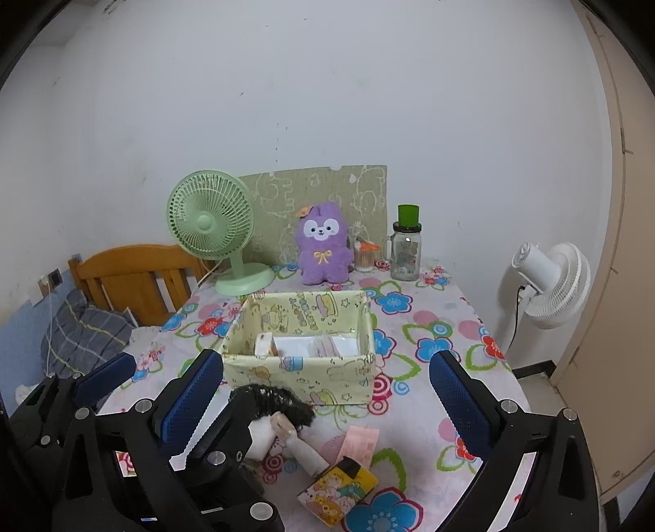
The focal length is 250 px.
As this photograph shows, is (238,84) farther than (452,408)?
Yes

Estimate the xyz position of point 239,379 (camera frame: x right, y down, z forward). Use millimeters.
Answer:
(-112, 129, 298)

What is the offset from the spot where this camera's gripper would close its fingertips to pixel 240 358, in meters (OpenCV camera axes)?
(-0.103, 0.057, 0.153)

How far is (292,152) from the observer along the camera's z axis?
2.067 ft

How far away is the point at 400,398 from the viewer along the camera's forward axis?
0.32 m

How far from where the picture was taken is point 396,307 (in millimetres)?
524

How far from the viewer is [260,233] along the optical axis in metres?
0.75

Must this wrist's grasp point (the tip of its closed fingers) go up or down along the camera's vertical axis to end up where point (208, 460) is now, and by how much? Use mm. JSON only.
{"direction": "down", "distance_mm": 26}

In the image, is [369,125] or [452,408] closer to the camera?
[452,408]

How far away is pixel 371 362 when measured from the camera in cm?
27.6

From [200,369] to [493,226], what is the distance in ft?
2.82

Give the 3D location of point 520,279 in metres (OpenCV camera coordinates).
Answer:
(0.733, -0.005, 0.743)

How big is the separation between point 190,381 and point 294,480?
24.0 cm

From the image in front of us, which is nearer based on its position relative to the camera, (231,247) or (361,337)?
(361,337)

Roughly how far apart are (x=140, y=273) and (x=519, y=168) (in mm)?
1419

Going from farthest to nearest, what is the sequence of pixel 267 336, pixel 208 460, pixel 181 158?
1. pixel 181 158
2. pixel 267 336
3. pixel 208 460

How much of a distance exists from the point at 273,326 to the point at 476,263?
67.9 cm

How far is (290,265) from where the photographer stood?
762mm

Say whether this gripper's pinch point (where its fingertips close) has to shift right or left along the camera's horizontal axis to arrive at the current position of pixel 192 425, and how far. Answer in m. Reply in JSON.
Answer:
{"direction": "left", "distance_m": 0.050}

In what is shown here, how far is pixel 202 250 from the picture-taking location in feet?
1.76

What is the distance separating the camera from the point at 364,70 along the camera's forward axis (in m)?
0.50

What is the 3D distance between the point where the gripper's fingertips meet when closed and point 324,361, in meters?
0.16

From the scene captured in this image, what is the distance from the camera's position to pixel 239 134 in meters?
0.61

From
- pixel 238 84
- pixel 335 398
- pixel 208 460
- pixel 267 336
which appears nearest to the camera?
pixel 208 460

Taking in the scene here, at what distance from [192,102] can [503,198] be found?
3.341 ft

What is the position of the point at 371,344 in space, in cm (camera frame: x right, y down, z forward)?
(5.5, 7.6, 29.2)

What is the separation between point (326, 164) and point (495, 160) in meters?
0.52
